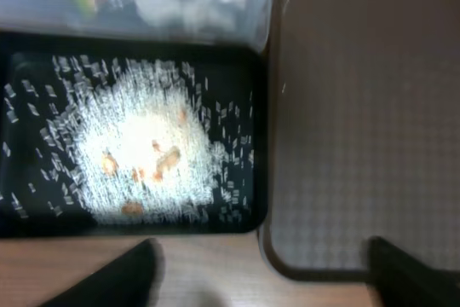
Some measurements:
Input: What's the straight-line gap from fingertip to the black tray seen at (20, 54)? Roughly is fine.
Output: 33cm
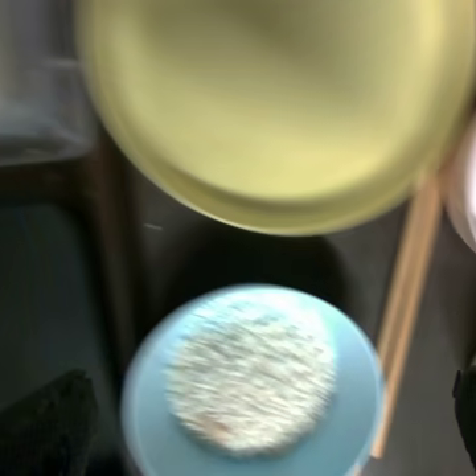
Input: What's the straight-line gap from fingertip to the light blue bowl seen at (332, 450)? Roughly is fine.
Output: 16cm
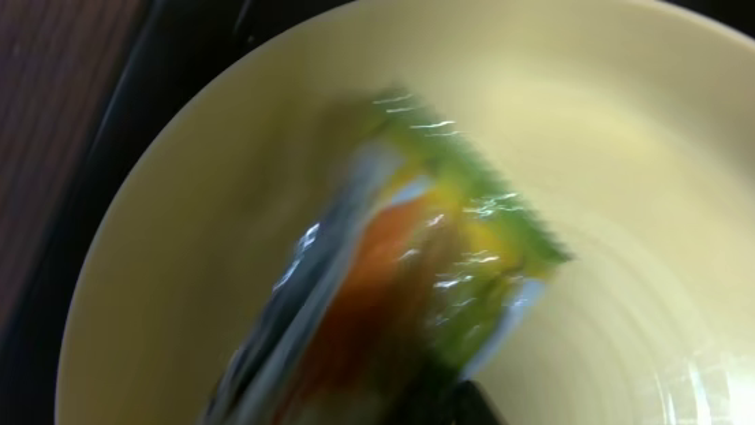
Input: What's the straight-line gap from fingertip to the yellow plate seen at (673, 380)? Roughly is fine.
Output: 5cm
